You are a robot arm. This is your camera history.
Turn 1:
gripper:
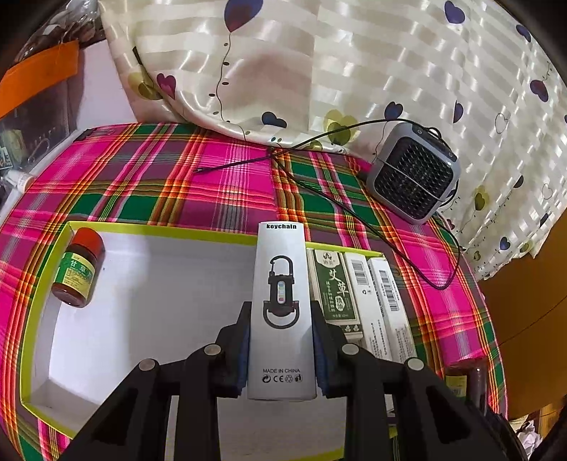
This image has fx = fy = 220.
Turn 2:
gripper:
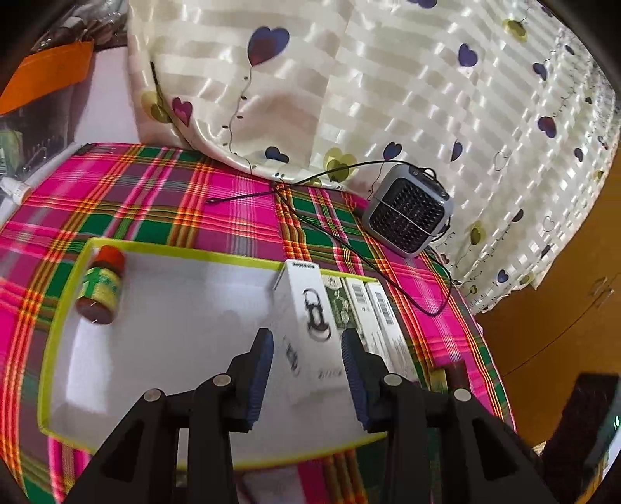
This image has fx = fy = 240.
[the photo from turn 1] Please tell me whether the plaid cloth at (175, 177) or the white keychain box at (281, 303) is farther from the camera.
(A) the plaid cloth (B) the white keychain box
(A)

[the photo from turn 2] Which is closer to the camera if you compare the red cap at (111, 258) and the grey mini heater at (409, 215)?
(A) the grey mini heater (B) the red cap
(B)

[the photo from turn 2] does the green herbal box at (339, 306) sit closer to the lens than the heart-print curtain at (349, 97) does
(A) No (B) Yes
(B)

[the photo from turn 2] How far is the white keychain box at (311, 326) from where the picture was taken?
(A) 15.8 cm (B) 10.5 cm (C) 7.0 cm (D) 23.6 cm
(A)

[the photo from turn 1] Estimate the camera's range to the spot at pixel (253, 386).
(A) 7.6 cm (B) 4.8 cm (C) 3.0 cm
(A)

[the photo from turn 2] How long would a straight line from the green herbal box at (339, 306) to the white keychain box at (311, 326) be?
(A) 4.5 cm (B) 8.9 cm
(A)

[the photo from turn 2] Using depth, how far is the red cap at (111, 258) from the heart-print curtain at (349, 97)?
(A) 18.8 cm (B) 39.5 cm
(B)

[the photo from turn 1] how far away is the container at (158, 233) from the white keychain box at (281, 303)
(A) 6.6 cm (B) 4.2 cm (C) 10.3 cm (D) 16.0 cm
(C)

